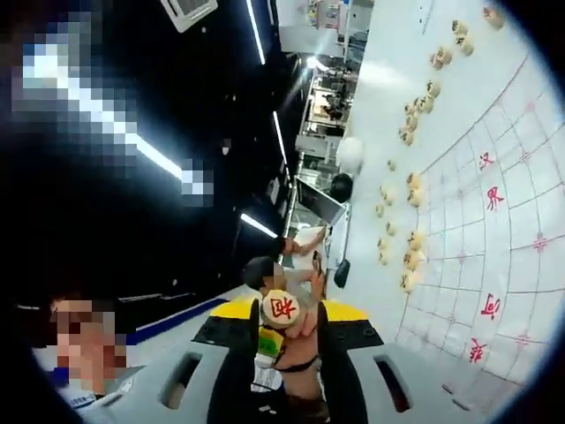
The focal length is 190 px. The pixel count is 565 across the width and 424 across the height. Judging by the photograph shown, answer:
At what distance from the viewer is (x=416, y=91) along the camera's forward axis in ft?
0.70

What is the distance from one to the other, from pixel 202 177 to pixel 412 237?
301.4cm

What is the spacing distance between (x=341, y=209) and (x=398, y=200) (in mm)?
437

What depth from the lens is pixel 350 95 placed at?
3997mm

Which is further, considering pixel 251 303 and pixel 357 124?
pixel 357 124

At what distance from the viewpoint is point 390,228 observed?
28.7 centimetres

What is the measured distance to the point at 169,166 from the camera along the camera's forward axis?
179.3 cm

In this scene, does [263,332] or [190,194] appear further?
[190,194]

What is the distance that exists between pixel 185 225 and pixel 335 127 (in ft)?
14.73

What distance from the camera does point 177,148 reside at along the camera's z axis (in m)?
2.08

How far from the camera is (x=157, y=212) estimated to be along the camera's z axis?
201.8 centimetres

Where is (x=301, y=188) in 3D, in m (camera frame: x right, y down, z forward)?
(0.059, -0.108, 0.824)

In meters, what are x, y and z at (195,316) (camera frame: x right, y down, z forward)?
(-1.540, 1.723, 2.467)

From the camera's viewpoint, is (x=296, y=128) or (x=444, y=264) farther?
(x=296, y=128)

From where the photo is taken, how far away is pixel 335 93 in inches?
161.05

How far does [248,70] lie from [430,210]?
4.15m

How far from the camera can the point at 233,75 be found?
2613mm

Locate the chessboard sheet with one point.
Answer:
(504, 238)
